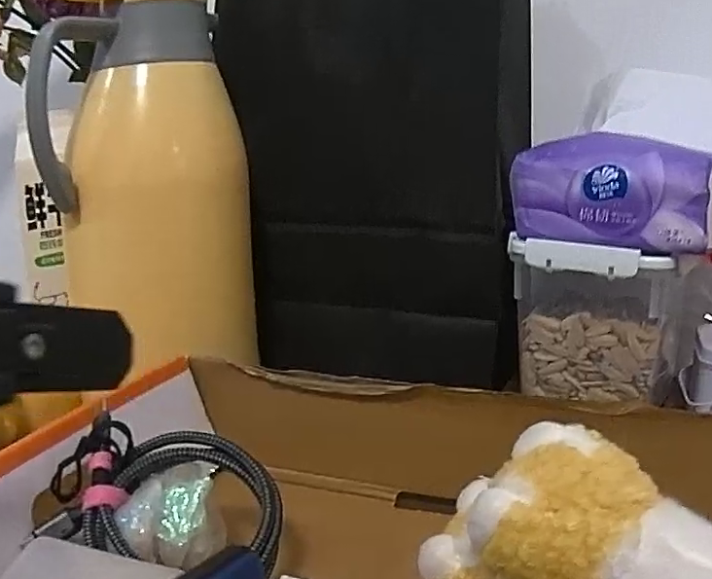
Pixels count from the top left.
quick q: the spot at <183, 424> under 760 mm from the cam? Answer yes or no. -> yes
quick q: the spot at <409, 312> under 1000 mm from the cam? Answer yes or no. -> yes
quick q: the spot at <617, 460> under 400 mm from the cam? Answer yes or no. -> yes
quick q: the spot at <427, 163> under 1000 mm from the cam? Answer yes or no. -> yes
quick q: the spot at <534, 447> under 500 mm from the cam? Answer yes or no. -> yes
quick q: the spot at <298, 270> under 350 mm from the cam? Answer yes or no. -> no
